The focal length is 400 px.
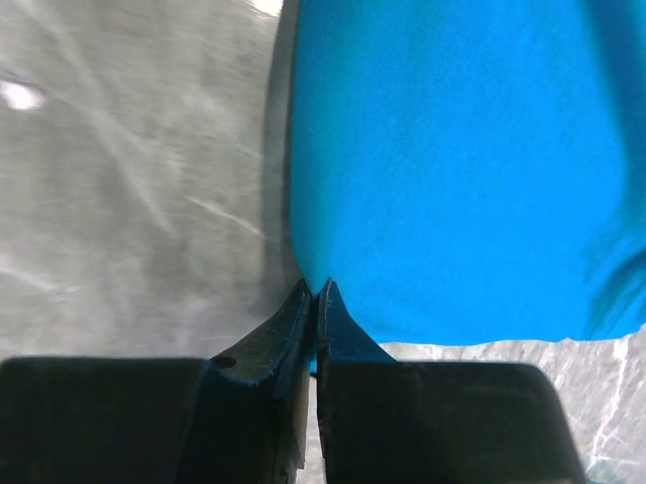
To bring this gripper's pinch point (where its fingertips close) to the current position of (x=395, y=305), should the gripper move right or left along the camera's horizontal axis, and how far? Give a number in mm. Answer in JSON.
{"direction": "right", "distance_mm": 34}

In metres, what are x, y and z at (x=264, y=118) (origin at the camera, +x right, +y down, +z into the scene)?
(-0.021, -0.038, 0.125)

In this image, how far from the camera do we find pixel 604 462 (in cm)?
36.3

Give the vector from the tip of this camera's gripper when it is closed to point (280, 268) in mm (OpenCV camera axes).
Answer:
(-14, -8, 1)

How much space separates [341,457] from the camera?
29 millimetres

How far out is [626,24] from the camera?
146 mm

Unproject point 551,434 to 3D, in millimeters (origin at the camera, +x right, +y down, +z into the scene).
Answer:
(17, 15, 30)

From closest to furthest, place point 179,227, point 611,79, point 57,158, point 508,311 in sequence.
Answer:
point 57,158 < point 179,227 < point 611,79 < point 508,311

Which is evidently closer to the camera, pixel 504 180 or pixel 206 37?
pixel 206 37

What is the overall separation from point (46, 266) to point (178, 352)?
53mm

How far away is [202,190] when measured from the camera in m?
0.127

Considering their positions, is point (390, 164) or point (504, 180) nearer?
point (390, 164)

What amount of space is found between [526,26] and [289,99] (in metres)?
0.089

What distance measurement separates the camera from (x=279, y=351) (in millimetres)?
82

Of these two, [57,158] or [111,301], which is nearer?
[57,158]

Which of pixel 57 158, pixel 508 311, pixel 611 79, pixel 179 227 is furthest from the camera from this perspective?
pixel 508 311

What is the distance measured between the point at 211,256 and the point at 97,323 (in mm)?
43

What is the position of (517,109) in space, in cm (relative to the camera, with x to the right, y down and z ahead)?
(7.2, -5.1, 15.3)

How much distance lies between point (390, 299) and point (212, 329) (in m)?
0.075

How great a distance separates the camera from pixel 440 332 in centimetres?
19.5

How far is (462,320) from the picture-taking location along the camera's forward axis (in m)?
0.198

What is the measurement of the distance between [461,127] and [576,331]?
0.540 ft

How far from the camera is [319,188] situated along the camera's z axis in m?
0.140

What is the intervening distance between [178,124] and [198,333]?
0.076 meters

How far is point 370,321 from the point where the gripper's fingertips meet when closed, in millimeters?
38

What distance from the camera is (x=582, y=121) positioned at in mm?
165

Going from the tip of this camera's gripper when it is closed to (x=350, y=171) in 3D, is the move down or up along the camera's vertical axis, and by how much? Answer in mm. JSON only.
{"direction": "up", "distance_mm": 43}
